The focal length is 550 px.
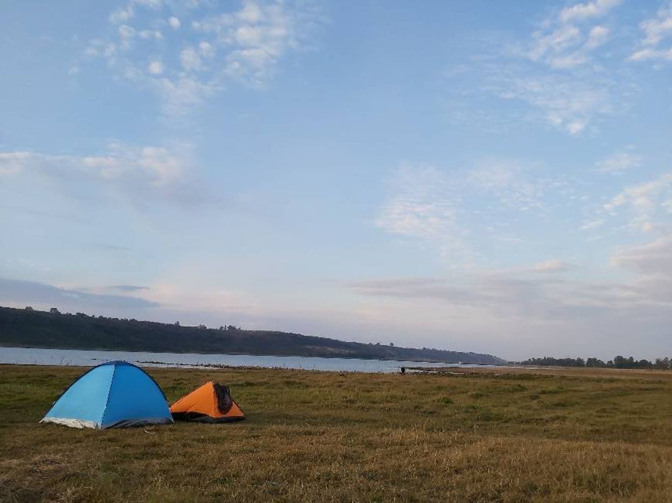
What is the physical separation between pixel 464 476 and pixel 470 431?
8.09 metres

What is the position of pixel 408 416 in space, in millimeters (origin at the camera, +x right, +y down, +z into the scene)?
(2737, 6223, 20594)

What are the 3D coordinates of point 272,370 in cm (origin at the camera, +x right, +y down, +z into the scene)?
(-595, 1122, 5141)

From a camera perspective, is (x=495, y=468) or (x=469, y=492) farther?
(x=495, y=468)

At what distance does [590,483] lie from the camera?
9.67 metres

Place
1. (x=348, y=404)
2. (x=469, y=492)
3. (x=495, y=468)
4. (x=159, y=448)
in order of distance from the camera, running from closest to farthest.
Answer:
(x=469, y=492), (x=495, y=468), (x=159, y=448), (x=348, y=404)

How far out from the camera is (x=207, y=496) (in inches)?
321

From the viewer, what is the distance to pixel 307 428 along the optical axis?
15219 mm

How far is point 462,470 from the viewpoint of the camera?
400 inches

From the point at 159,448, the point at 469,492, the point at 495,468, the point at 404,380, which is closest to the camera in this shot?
the point at 469,492

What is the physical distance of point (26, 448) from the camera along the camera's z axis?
12055 millimetres

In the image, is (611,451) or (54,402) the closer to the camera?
(611,451)

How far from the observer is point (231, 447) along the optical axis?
12.2 meters

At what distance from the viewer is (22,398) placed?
69.6 ft

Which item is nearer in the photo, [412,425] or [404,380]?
[412,425]

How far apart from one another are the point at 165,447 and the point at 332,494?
5.77 metres

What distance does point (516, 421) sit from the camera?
20531mm

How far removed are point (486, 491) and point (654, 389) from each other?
31.5 meters

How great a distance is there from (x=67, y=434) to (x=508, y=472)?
36.3 ft

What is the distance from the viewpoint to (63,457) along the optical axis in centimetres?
1054

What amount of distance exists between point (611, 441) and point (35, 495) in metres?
15.6

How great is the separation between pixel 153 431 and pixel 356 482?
329 inches

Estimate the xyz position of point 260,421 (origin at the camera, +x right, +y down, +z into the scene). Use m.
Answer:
(-2.52, 5.64, 18.11)
